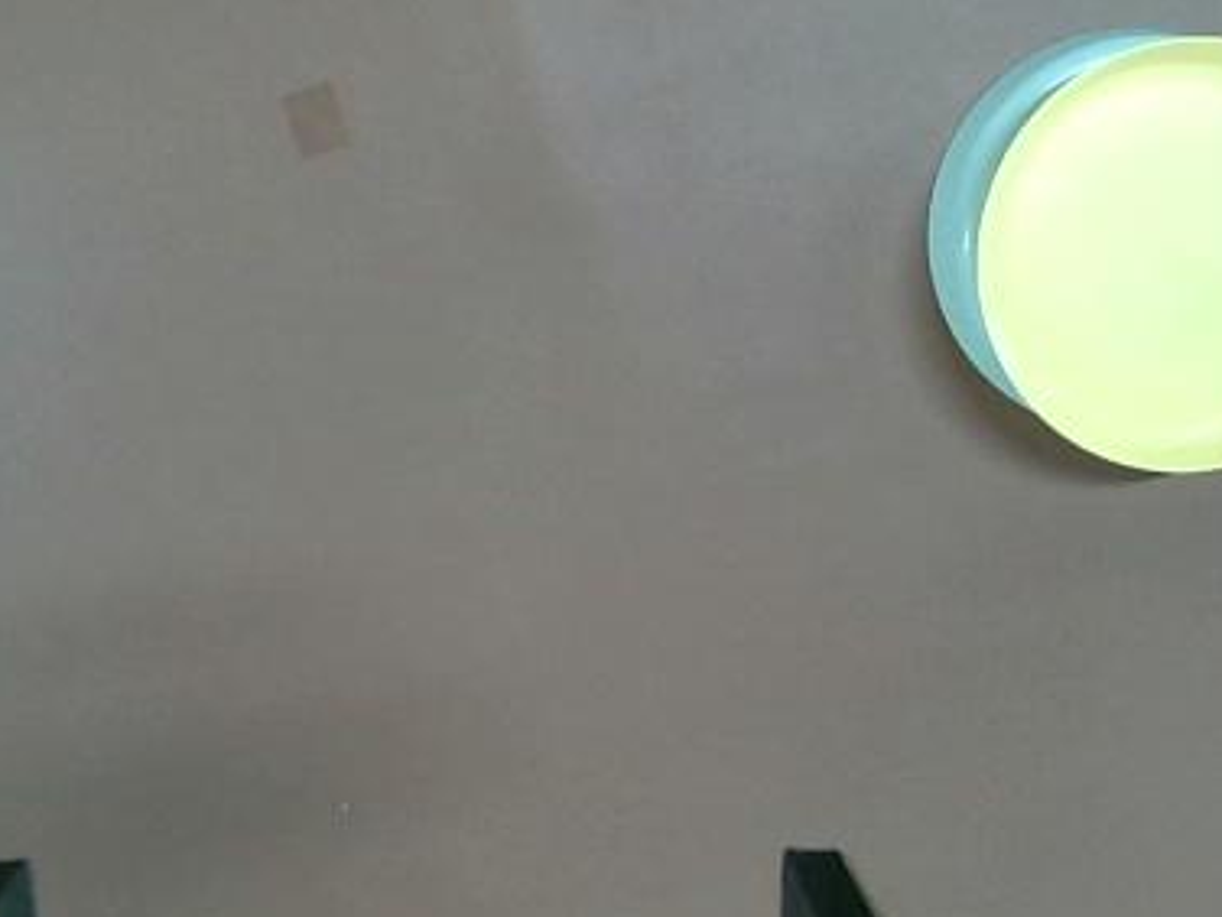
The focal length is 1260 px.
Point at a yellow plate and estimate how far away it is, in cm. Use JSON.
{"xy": [1194, 242], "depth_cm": 54.5}
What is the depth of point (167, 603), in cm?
58.3
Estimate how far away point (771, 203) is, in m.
0.567
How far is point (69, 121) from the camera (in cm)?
56.6
